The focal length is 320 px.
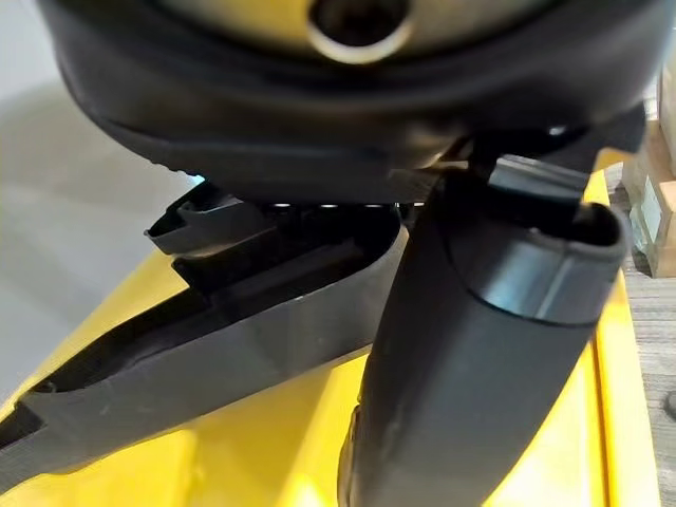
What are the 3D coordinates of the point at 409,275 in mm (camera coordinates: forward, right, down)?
(66, 12, 2)

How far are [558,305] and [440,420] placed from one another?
32mm

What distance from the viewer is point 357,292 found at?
0.12 m

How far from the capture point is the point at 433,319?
0.197 feet

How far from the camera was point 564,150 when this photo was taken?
0.173 feet

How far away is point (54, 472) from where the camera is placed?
140 millimetres

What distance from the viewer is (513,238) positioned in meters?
0.05

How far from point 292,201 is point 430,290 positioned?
0.04 metres

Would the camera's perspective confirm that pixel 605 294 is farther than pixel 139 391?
No

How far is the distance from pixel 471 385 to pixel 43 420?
0.569 feet

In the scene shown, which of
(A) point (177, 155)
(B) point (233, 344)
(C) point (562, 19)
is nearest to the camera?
(C) point (562, 19)

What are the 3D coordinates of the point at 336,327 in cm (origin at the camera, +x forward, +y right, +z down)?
(12.0, -0.6, 2.3)

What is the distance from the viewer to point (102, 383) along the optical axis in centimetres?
12.5

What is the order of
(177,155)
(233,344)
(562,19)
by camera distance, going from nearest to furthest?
(562,19)
(177,155)
(233,344)

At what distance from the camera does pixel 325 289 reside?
114 mm

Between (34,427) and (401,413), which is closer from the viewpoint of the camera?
(401,413)

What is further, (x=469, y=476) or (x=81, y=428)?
(x=81, y=428)

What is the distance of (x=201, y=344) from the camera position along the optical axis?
12.3cm

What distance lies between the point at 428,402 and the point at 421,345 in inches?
0.48

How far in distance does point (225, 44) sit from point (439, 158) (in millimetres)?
40

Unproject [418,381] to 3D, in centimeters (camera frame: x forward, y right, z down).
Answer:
(6.4, 1.3, 2.3)

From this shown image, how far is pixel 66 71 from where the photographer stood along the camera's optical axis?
51 mm

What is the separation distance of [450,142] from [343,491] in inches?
3.88
